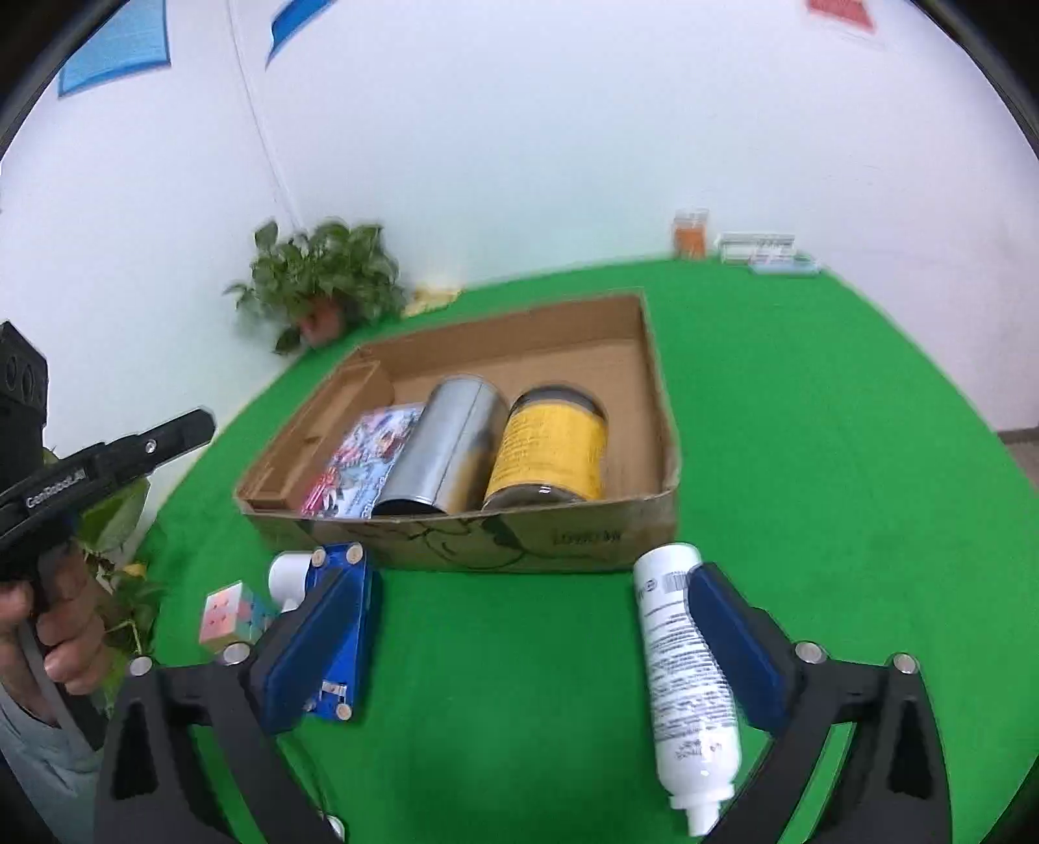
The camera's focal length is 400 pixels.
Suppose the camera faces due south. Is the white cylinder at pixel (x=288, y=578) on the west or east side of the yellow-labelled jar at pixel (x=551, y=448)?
East.
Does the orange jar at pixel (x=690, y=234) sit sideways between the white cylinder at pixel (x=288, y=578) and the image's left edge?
No.
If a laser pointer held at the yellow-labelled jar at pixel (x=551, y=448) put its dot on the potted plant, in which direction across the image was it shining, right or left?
Left.
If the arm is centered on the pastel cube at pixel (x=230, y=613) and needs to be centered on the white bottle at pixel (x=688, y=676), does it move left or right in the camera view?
Right.
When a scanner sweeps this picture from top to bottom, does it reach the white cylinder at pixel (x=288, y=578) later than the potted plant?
Yes.
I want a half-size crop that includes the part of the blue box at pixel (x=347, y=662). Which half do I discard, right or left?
Right.
